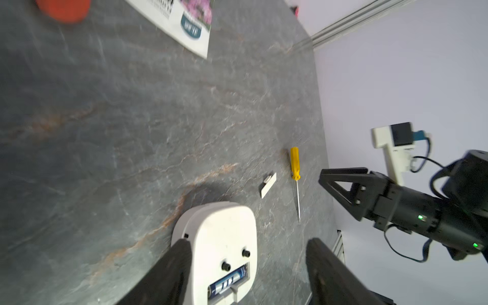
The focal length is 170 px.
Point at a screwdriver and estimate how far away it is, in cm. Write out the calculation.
Position in the image: (293, 154)
Endpoints: (294, 147), (299, 221)
Span in pixels = √((299 − 294)² + (221 − 147)²) = 74 px
Physical span ≈ 15.9 cm
Depth = focal length × physical span ÷ span in pixels = 170 × 15.9 ÷ 74 = 36.5 cm
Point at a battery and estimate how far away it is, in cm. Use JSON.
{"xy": [231, 278], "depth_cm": 17.0}
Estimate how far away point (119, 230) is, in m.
0.135
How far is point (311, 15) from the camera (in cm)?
59.6
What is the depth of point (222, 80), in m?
0.245
